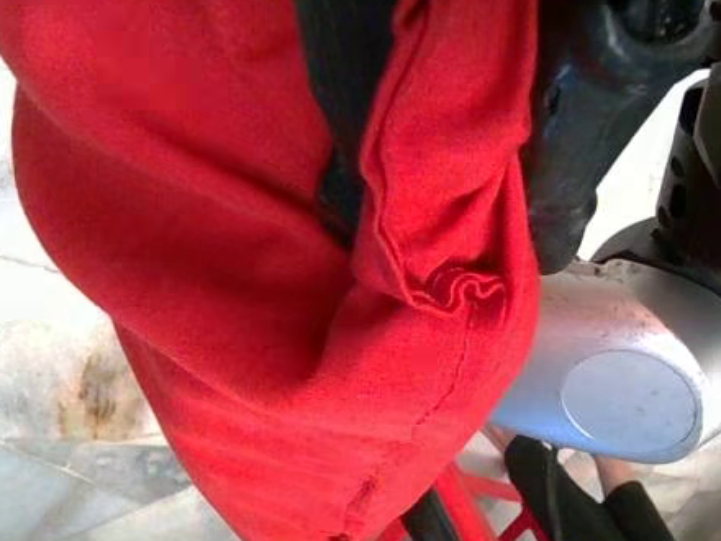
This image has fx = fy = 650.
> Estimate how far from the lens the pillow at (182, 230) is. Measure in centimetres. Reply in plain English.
Roughly 10.4 cm from the viewpoint.
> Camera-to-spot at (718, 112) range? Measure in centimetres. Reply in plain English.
The spot at (718, 112) sits about 20.9 cm away.
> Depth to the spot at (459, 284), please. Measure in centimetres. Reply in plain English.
It's about 7.0 cm away.
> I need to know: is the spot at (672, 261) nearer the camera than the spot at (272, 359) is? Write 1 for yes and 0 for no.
0
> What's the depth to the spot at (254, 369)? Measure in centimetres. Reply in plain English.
About 10.0 cm from the camera.
